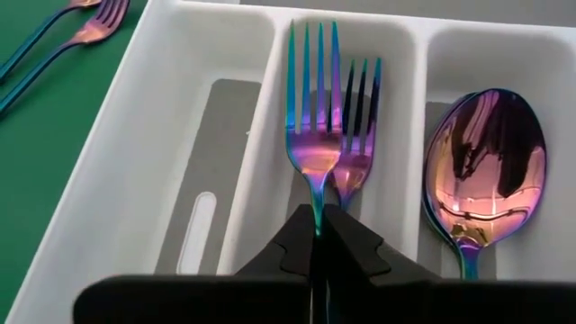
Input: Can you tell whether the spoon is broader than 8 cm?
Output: Nope
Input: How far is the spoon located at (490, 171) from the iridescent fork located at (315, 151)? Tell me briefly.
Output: Close to 7.1 cm.
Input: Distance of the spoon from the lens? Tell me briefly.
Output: Somewhere near 11.5 cm.
